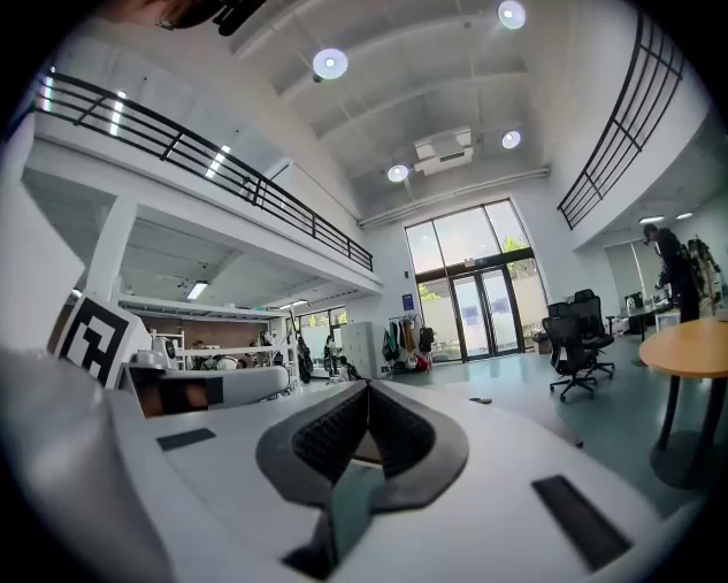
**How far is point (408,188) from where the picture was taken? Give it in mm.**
4744 mm

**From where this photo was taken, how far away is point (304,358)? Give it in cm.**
563.5 cm

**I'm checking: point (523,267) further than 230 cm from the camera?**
Yes

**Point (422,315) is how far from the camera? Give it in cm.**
490.7 cm

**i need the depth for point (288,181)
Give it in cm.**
323.8 cm

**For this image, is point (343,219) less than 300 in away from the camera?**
Yes

